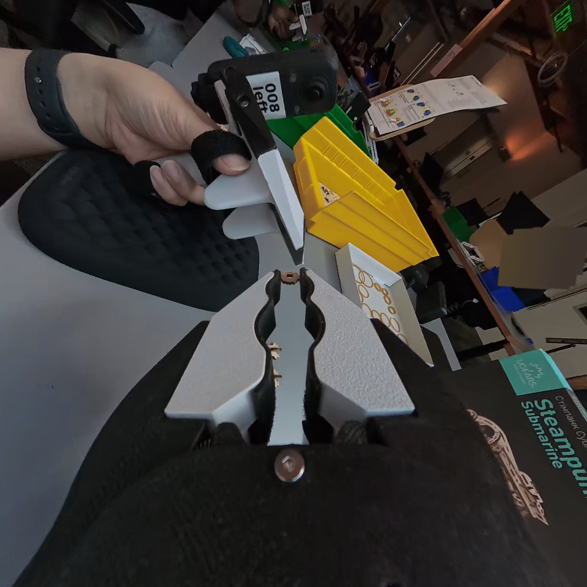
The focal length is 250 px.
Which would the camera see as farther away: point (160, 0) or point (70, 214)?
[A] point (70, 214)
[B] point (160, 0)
B

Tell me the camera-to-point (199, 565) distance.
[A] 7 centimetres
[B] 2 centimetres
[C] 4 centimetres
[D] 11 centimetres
C

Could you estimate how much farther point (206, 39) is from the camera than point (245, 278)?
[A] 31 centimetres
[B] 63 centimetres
A

